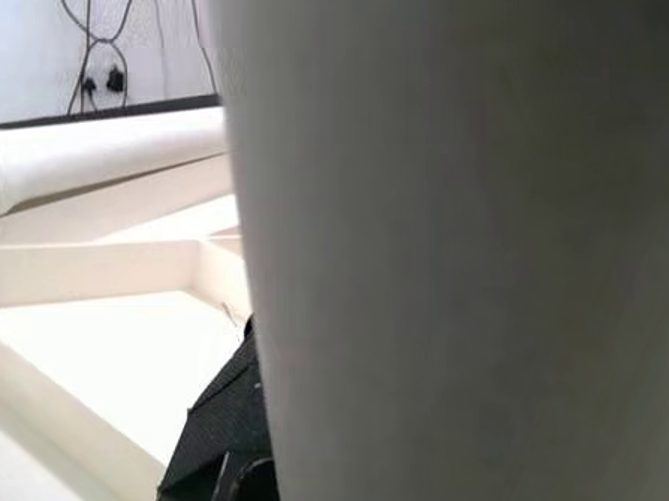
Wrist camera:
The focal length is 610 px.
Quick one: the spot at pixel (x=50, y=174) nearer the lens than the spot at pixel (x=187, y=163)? Yes.
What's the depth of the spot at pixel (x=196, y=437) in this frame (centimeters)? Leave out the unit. 7.4
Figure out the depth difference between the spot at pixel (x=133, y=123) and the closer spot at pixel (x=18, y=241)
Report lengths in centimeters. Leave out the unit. 7.0
